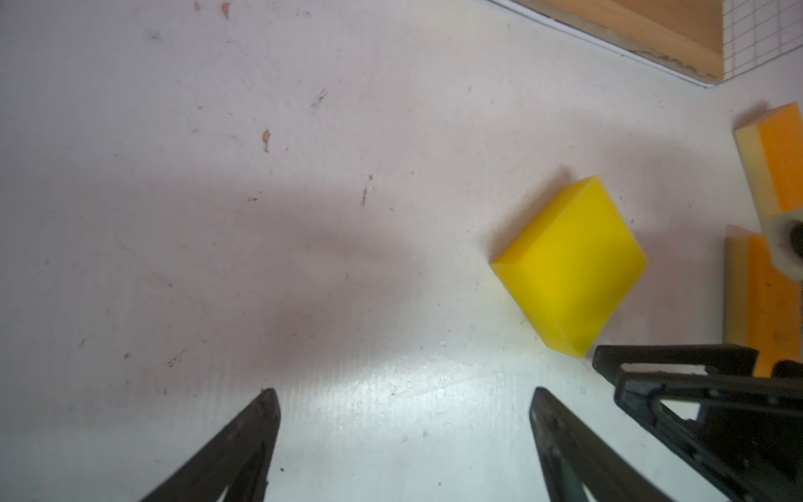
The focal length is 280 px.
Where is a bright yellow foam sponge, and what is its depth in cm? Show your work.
Location: (570, 267)
Endpoints: (528, 319), (623, 220)
Size in the image = √((623 - 528)² + (319 - 220)²) = 137 px
Physical size ≈ 8.8 cm
Depth = focal length · physical size / size in the image = 280 · 8.8 / 137 = 18.0 cm
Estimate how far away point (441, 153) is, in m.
0.176
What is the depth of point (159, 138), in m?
0.131
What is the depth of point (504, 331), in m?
0.184
